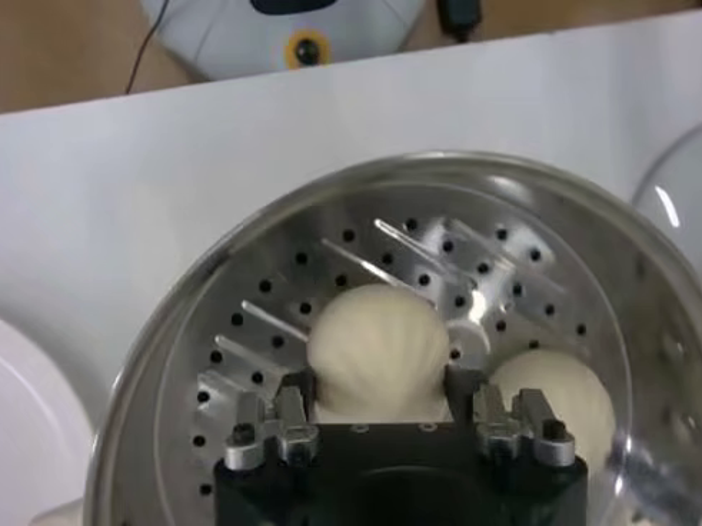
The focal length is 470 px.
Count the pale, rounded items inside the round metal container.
There are two pale, rounded items inside the metal container.

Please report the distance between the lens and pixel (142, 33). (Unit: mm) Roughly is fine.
1068mm

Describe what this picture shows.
A black gripper is positioned at a pale, bun-like item in a round metal steamer with a perforated base, with another bun-like item beside it, on a white table.

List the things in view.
In view are a black gripper, a metal steamer with holes in its base, pale bun-like items, a white plate-like object, the edge of a clear round object, a white table and a light grey device with a yellow ring.

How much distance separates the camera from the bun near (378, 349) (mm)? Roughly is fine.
224mm

